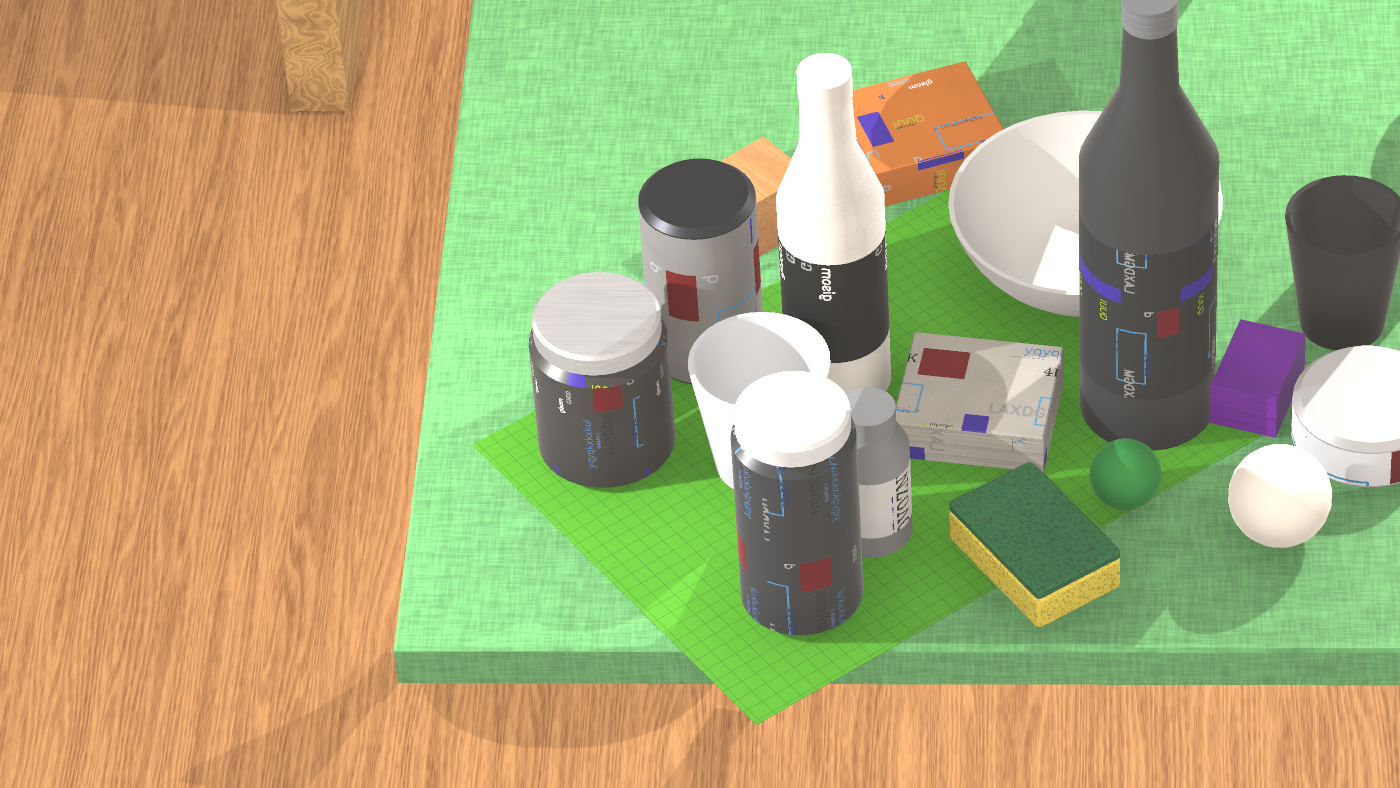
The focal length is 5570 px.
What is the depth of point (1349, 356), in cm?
311.5
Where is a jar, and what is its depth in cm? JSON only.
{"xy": [797, 503], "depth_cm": 295.1}
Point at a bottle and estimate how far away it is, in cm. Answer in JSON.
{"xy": [881, 472], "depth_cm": 302.5}
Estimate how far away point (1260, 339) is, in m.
3.135
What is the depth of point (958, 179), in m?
3.210
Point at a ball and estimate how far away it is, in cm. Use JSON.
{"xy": [1280, 495], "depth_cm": 302.0}
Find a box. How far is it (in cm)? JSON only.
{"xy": [980, 400], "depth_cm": 311.4}
